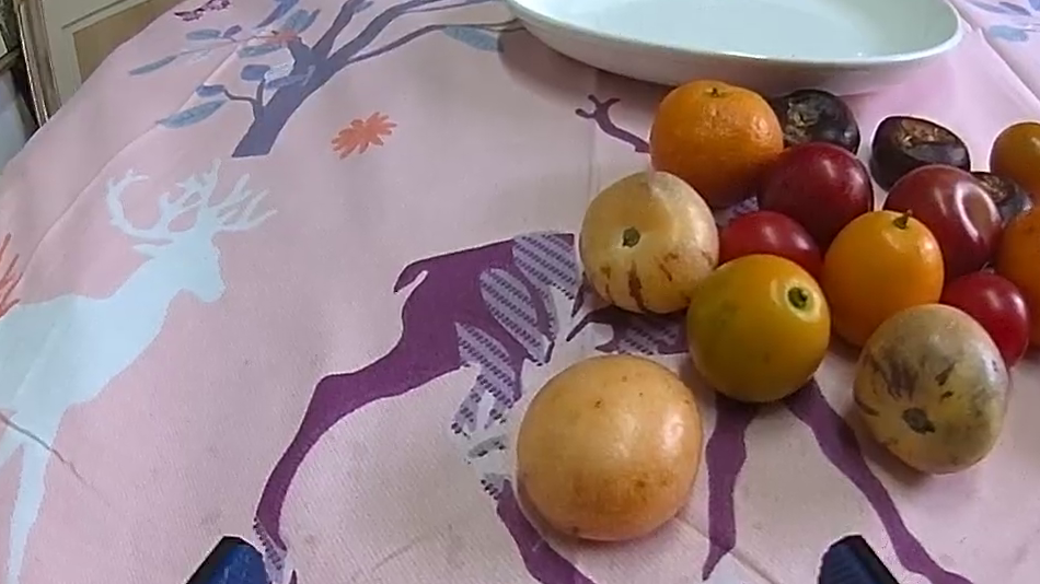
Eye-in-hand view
Question: Moving the white plate located at <766, 14> the greatest distance sideways to touch a side border, which border, right or left, would it touch?
Answer: Left

Question: Should a rope on the white plate located at <766, 14> be pulled rightwards to centre it in the frame?
Answer: No

Question: If objects were handed over in order from the top of the image to the bottom, which of the tan fruit located at <608, 448> or the large orange located at <717, 138> would be handed over last?
Answer: The tan fruit

Question: With focus locked on the large orange located at <717, 138>, does the tan fruit located at <608, 448> sit in front of the focus or behind the focus?
Answer: In front of the focus

